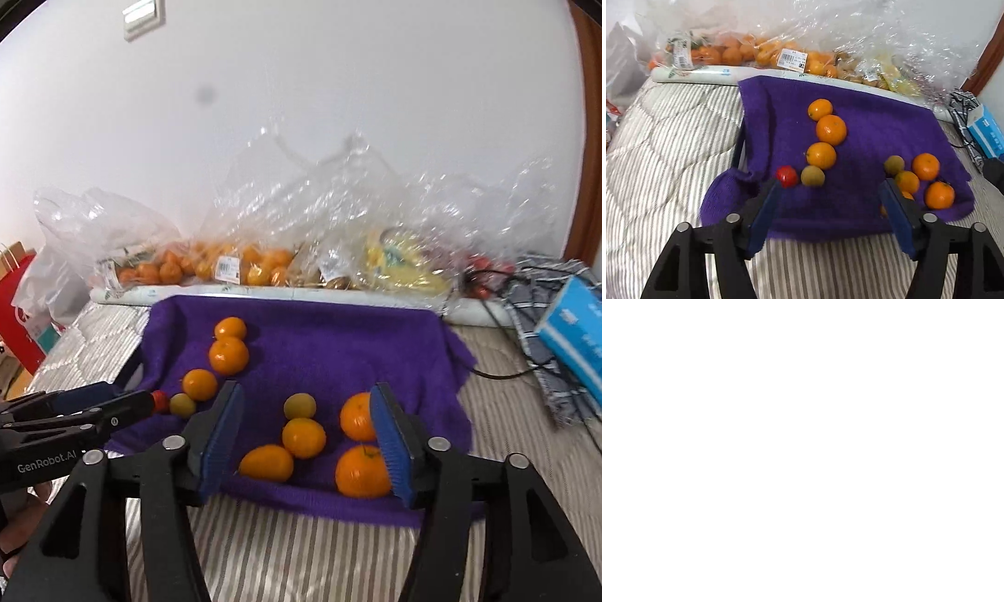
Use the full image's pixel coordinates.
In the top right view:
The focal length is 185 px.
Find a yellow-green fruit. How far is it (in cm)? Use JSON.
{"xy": [812, 175], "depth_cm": 19.6}
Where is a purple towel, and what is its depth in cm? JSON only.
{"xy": [877, 117], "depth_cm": 31.8}
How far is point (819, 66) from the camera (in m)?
0.329
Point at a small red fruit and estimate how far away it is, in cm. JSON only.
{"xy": [787, 175], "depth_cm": 18.5}
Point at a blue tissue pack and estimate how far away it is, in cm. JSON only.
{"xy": [988, 132], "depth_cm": 32.5}
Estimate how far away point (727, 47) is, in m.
0.288
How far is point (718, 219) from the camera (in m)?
0.126
